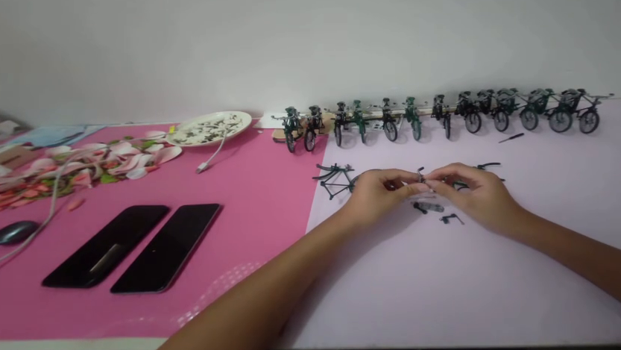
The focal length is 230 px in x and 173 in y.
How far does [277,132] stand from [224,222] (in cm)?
33.3

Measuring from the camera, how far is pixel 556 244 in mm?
255

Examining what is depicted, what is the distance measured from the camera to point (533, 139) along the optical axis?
42.0cm

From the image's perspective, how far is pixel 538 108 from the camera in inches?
17.66

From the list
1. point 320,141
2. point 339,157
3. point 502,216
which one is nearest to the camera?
point 502,216

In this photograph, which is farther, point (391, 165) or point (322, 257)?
point (391, 165)

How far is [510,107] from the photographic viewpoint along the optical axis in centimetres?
46.7

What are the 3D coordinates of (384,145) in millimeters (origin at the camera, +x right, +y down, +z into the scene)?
(169, -87, 519)

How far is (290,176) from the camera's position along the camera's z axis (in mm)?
518

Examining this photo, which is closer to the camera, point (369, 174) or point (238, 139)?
point (369, 174)

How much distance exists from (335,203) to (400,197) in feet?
0.45

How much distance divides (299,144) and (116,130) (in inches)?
25.97

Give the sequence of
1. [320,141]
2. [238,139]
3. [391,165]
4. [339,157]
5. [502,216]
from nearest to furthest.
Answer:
[502,216] < [391,165] < [339,157] < [320,141] < [238,139]

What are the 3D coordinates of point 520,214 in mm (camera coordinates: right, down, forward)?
(269, 73, 268)

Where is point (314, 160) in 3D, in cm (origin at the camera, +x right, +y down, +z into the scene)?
(0.9, -4.4, 54.7)

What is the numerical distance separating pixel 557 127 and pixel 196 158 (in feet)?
2.86

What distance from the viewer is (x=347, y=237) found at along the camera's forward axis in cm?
31.5

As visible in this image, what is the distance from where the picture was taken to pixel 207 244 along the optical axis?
1.442ft

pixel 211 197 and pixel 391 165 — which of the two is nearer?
pixel 391 165

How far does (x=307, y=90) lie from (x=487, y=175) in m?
0.84

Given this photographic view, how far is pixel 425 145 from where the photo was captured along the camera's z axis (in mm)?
485

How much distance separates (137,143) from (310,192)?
0.58 metres

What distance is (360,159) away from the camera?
501mm
